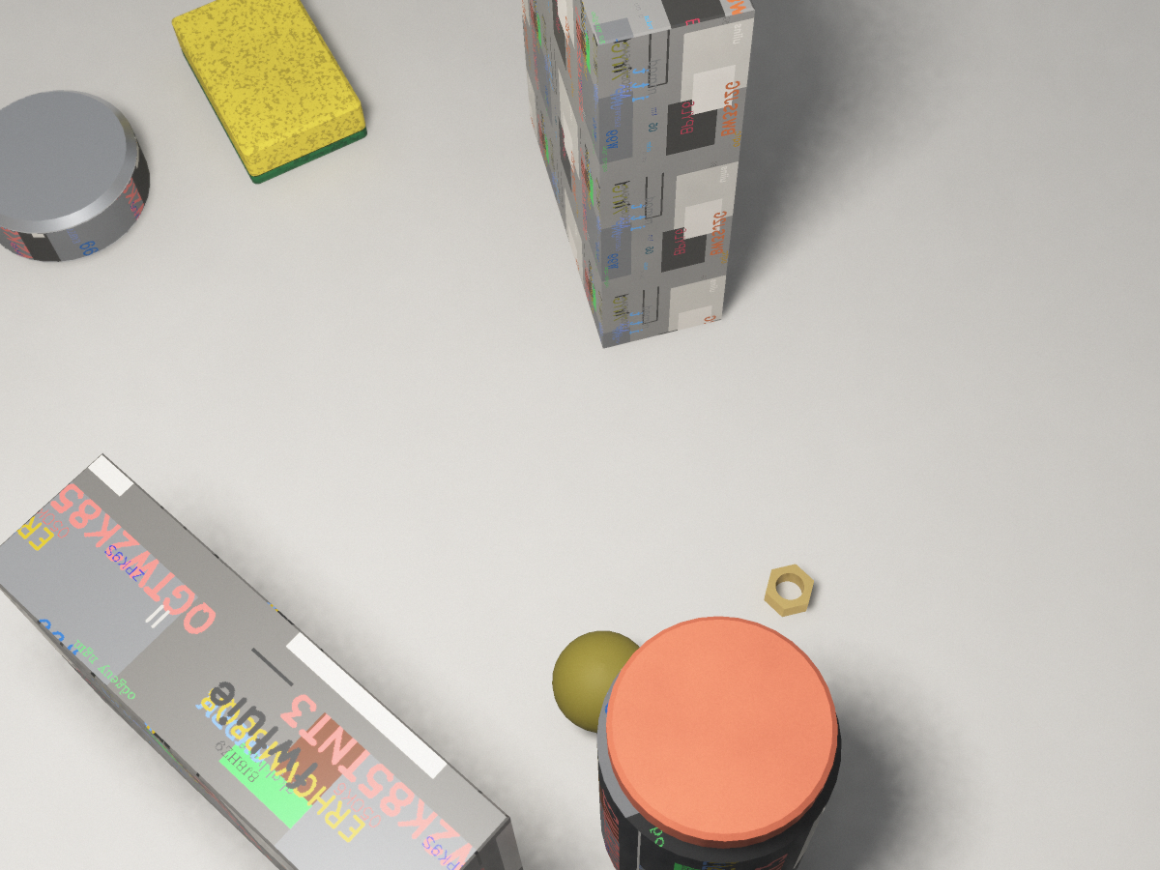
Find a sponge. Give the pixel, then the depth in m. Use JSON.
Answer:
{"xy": [270, 82], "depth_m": 0.836}

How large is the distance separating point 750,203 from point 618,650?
260 millimetres

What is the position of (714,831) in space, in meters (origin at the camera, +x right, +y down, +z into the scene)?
(0.045, 0.133, 0.556)

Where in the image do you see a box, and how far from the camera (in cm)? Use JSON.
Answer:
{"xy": [642, 149], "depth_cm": 65.9}

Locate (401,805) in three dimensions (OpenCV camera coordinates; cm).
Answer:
(-5.8, 12.1, 54.1)

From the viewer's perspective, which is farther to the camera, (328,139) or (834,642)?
(328,139)

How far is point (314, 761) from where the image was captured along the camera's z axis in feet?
1.799

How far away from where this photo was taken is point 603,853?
0.690m

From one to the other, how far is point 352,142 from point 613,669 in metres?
0.326

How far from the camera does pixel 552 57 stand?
0.719 m

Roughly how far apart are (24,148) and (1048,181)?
507 millimetres

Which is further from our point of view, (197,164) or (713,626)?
(197,164)

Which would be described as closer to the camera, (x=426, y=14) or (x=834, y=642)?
(x=834, y=642)

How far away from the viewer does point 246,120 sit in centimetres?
82.6

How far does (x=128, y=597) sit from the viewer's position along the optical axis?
1.888ft

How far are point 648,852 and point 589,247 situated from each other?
28.4 cm

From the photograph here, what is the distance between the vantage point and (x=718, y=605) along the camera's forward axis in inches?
29.01

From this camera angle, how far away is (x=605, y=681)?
67.9 centimetres

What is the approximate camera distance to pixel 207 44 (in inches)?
33.37
